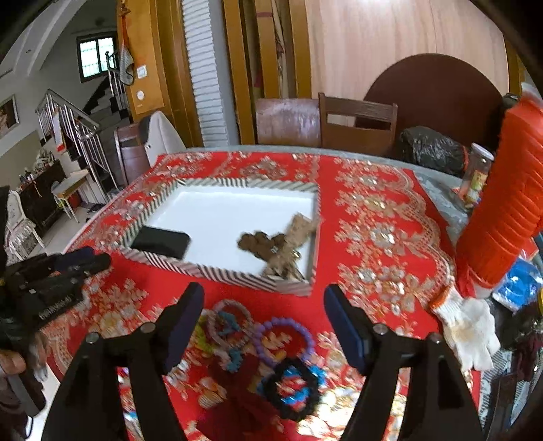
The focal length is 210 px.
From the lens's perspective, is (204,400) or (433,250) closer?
(204,400)

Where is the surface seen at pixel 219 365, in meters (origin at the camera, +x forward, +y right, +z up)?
(0.183, -0.045, -0.141)

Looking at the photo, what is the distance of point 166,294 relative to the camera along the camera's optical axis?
0.274m

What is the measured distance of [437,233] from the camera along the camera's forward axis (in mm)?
304

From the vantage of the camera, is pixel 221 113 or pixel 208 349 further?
pixel 221 113

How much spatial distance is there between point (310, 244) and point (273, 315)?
12.9 centimetres

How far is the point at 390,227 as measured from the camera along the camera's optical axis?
335 mm

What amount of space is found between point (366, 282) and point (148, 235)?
0.357 meters

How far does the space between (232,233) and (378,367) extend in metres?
0.322

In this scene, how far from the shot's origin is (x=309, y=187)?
39.8 cm

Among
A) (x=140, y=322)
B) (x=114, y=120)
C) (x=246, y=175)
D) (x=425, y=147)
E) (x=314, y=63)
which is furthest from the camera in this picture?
(x=114, y=120)

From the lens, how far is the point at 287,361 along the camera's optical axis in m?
0.184

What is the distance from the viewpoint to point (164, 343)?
0.068 m

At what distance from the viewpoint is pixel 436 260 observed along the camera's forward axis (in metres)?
0.262

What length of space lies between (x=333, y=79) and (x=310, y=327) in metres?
1.207

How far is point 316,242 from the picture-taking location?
281mm

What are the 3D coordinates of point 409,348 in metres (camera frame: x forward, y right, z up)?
(0.059, 0.060, -0.048)

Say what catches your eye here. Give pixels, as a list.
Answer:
- bead bracelets (264, 346)
